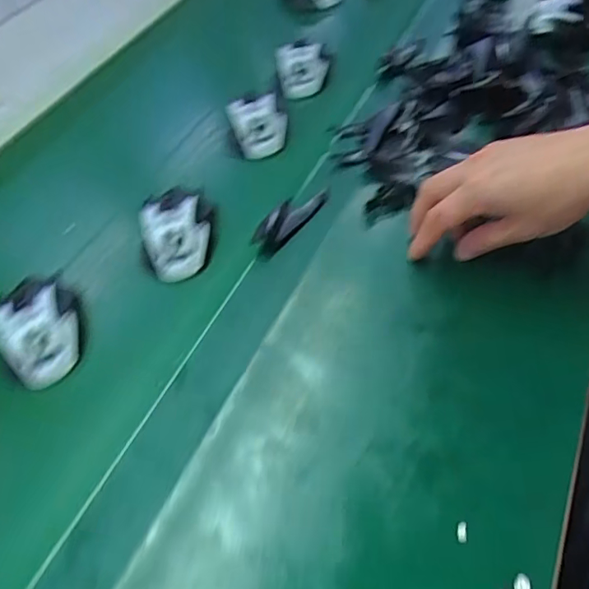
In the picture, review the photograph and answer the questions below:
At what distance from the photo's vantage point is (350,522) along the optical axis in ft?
1.15

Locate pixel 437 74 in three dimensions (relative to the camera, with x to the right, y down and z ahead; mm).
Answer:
(162, -250, 586)

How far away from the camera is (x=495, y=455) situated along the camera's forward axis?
1.227 ft

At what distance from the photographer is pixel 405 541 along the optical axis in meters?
0.34

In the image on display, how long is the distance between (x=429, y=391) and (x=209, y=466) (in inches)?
6.94

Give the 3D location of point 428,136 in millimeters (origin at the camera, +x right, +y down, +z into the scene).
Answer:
(144, -170, 552)

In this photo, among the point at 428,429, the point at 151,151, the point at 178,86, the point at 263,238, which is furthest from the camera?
the point at 151,151

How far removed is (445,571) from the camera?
1.077 ft

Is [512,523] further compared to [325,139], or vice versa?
[325,139]

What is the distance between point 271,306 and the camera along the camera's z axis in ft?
1.48

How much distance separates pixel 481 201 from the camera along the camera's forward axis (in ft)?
1.30

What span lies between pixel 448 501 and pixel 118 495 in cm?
23.2

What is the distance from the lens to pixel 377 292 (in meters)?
0.46

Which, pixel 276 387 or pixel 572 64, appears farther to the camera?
pixel 572 64

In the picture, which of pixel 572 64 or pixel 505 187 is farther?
pixel 572 64

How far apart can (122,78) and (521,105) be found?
81.0cm

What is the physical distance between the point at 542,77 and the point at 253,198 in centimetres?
36.7

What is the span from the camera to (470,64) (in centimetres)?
57.8

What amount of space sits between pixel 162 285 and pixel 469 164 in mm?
292

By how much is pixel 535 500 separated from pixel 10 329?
0.42 meters

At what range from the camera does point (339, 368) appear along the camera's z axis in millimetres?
417

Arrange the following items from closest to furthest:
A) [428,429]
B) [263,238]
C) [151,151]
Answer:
[428,429]
[263,238]
[151,151]

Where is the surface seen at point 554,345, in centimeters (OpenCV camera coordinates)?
(21.1, 4.2, 41.8)
